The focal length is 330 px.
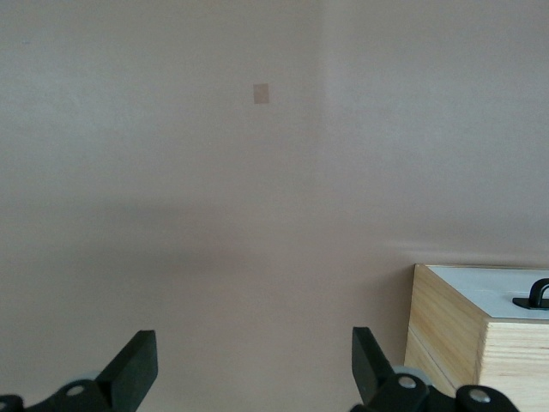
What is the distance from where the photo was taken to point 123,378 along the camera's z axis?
0.389 feet

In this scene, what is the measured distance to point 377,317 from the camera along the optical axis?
0.58 m

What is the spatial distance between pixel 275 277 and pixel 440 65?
427 millimetres

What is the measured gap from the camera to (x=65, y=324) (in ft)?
1.94

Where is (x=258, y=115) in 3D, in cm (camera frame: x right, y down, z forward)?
(-2.9, -14.9, 52.5)

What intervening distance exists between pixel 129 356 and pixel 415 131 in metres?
0.52

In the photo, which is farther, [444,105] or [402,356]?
[402,356]

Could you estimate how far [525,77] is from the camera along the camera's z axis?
1.667 ft

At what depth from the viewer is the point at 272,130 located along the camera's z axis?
1.735 feet

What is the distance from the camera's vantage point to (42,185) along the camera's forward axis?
0.55 m

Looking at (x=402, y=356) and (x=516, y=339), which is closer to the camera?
(x=516, y=339)

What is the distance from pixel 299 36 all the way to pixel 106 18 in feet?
0.97

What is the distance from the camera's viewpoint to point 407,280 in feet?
1.86

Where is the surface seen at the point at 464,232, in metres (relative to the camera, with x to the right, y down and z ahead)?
(0.312, 0.037, 0.551)

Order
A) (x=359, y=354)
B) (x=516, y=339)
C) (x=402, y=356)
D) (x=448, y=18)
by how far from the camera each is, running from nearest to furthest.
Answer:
(x=359, y=354), (x=516, y=339), (x=448, y=18), (x=402, y=356)

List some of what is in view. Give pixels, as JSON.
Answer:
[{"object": "handle", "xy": [538, 296]}]

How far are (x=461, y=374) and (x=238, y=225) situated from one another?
14.67 inches

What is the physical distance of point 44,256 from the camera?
57.1cm
